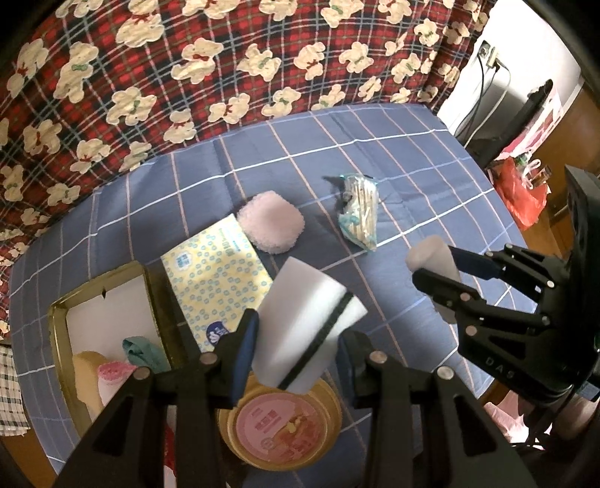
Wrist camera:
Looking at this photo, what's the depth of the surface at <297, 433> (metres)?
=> 0.156 m
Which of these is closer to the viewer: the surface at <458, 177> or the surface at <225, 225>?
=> The surface at <225, 225>
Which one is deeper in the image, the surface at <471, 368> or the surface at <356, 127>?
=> The surface at <356, 127>
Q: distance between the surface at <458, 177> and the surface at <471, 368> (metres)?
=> 0.353 m
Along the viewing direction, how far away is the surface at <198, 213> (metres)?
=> 0.285 m
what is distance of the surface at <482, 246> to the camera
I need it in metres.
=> 0.299 m
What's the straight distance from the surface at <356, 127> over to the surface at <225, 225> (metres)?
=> 0.321 m
